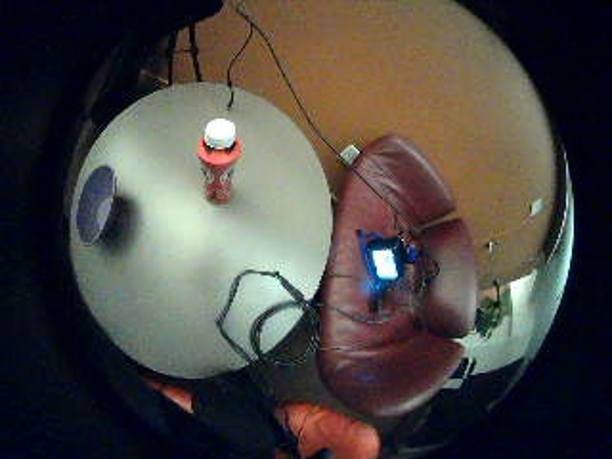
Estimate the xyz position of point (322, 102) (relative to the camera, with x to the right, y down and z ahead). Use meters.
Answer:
(0.055, -0.567, 0.562)

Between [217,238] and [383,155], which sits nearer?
[217,238]

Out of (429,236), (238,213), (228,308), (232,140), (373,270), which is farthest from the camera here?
(429,236)

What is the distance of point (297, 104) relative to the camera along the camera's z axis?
1.995 ft

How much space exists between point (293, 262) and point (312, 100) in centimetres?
72.5

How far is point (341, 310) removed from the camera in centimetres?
33.1

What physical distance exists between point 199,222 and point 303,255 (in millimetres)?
250

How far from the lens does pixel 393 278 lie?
0.419 metres

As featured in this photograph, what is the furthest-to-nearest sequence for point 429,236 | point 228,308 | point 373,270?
1. point 429,236
2. point 373,270
3. point 228,308

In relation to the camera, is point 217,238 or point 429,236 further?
point 429,236

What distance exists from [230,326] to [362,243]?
0.424m

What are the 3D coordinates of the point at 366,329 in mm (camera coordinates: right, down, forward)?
(155, 304, 325)

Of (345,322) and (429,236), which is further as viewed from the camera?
(429,236)

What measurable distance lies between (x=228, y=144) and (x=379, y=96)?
64.5 centimetres

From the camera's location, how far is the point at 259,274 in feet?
0.946

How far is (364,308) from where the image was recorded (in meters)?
0.365

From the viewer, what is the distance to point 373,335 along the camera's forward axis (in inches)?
12.87

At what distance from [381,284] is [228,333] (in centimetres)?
47.8

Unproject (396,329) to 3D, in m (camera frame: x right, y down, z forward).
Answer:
(0.321, 0.407, 0.401)

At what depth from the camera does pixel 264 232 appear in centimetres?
32.6

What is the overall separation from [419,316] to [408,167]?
0.713 metres

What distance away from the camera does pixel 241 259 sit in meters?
0.279

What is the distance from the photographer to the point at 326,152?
2.656 feet
